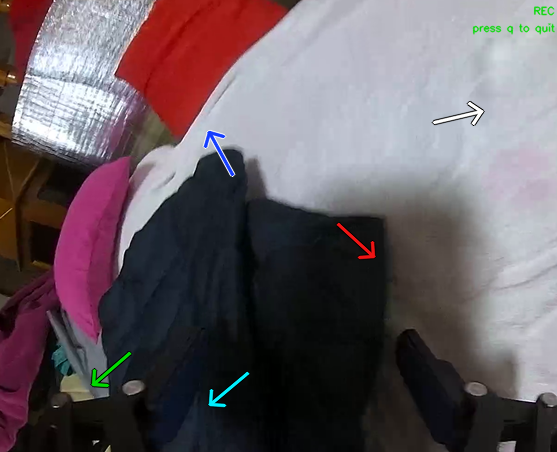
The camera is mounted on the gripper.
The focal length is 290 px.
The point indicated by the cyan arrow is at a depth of 122 millimetres.
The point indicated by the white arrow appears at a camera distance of 116 millimetres.
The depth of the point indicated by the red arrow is 130 millimetres.
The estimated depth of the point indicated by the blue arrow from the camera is 416 millimetres.
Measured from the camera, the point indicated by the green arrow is 599 millimetres away.
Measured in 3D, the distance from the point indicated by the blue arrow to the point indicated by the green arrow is 751 millimetres.
